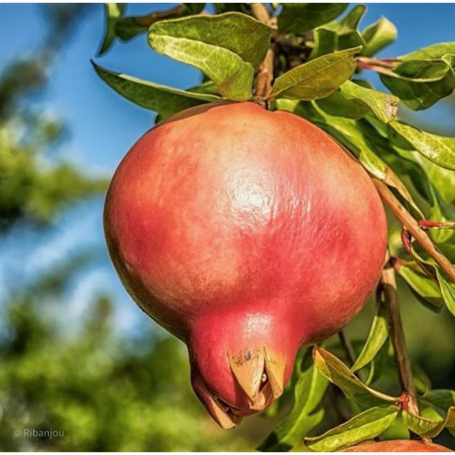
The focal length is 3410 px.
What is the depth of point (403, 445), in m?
0.95
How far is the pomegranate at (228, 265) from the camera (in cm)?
93.2
